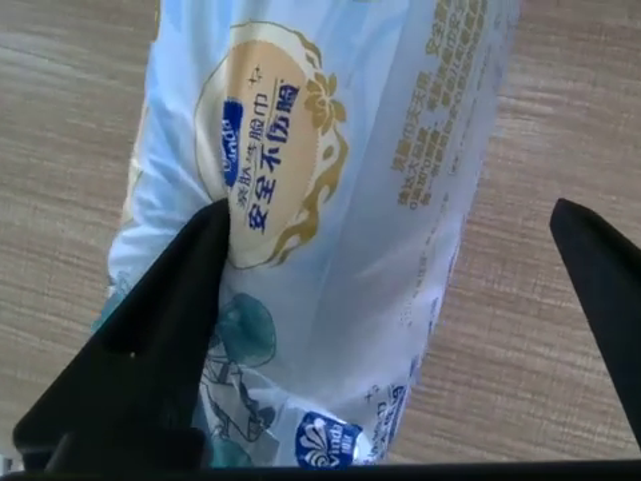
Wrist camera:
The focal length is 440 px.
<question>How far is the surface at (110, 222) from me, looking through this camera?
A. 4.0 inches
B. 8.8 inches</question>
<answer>B.</answer>
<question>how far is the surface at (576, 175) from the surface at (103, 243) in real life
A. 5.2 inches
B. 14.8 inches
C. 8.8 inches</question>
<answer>C.</answer>
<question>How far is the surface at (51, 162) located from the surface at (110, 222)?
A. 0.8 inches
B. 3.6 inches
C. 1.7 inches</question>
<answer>C.</answer>
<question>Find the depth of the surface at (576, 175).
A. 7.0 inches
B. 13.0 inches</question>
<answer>A.</answer>
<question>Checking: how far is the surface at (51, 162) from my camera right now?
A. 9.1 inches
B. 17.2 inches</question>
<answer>A.</answer>
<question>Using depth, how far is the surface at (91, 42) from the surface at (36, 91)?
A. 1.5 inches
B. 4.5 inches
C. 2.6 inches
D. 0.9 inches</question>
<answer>A.</answer>
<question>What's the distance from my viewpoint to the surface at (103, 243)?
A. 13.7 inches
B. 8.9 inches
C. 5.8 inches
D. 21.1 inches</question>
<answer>B.</answer>
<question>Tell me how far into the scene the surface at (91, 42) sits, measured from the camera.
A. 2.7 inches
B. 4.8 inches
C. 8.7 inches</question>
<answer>C.</answer>
